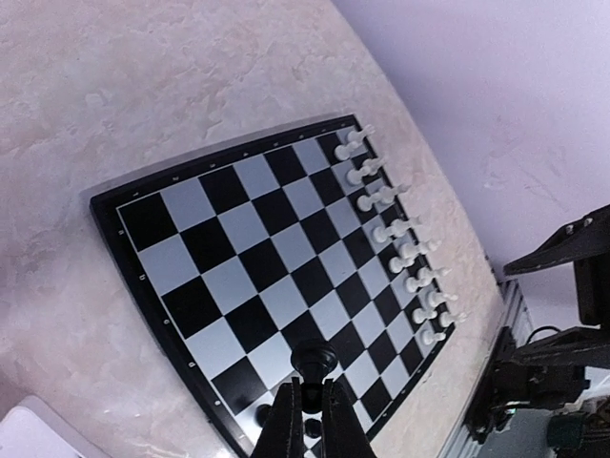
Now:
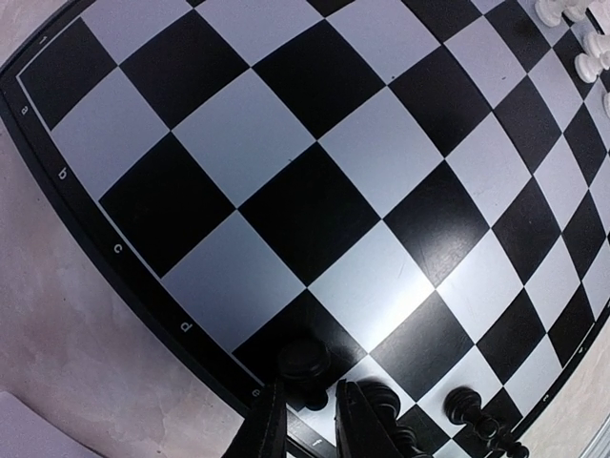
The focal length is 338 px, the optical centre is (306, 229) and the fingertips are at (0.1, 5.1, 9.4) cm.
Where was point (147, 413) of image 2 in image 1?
[142, 419]
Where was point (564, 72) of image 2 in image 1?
[381, 267]
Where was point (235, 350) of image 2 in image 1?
[212, 379]
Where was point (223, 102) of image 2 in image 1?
[224, 268]
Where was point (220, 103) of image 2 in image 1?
[222, 268]
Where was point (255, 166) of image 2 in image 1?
[233, 299]
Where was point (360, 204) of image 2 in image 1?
[271, 323]
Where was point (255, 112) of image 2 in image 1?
[236, 275]
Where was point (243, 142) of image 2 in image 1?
[229, 288]
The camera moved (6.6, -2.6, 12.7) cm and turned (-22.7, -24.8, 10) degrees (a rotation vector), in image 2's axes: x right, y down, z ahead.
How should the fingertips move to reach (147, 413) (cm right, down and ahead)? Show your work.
Match in image 1: (142, 419)
Lens distortion: large, but it mostly cancels out here
Without the rotation = (142, 419) rotated by (22.7, 24.8, -10) degrees = (327, 268)
Parallax in x = 327 - 147 = 180 px
Pixels from centre = 327 - 306 = 21 px
Depth = (focal length * move right - pixels from centre * move ahead) / parallax = (338 * 6.6 - 21 * 12.7) / 180 = (2230.8 - 266.7) / 180 = 1964.1 / 180 = 10.9 cm
Right of the camera ≈ -6.3 cm
Down from the camera ≈ 7.2 cm
From the fingertips = (right, down, depth) - fingertips = (-6.3, 7.2, 10.9) - (0.1, 5.1, 9.4) = (-6.4, 2.1, 1.5) cm
Between the fingers? no
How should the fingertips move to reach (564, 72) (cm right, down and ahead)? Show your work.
Match in image 1: (381, 267)
Lens distortion: too large to triangulate
Depth by eye ≈ 11.7 cm
Right of the camera ≈ 12.6 cm
Down from the camera ≈ -7.7 cm
From the fingertips = (right, down, depth) - fingertips = (12.6, -7.7, 11.7) - (0.1, 5.1, 9.4) = (12.5, -12.8, 2.3) cm
Between the fingers? no
